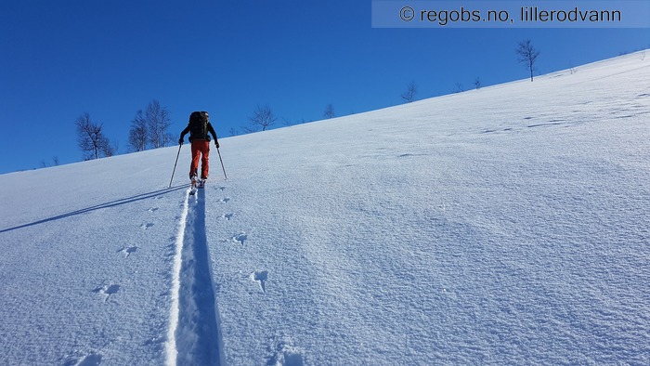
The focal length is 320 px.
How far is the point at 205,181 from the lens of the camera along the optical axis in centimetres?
663

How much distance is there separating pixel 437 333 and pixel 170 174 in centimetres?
779

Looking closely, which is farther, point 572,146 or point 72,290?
point 572,146

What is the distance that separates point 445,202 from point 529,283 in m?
1.53

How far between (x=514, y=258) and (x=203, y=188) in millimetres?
5302

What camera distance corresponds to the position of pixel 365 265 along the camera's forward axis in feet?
8.64

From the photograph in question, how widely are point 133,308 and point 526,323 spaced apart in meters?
2.70

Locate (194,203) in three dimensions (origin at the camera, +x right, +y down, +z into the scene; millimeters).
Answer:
(-2098, 336, 5176)

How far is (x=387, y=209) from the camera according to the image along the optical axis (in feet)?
11.9

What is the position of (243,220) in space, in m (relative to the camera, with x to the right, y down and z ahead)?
(-1.03, 0.48, 4.07)

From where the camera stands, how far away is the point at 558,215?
281 centimetres

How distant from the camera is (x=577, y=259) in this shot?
7.20 feet

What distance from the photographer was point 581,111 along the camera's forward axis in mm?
6758

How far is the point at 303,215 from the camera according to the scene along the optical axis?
387cm

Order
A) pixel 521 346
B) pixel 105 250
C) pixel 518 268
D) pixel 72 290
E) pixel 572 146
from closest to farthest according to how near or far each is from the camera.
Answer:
pixel 521 346, pixel 518 268, pixel 72 290, pixel 105 250, pixel 572 146

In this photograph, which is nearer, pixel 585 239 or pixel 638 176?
pixel 585 239

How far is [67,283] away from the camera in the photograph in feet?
9.76

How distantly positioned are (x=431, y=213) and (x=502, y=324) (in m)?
1.59

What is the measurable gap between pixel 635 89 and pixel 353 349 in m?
10.1

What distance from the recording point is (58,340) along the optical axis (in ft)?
7.36

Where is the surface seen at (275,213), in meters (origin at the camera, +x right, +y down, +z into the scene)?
(-0.64, 0.39, 4.13)

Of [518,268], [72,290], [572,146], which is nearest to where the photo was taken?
[518,268]

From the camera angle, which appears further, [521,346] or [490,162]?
[490,162]
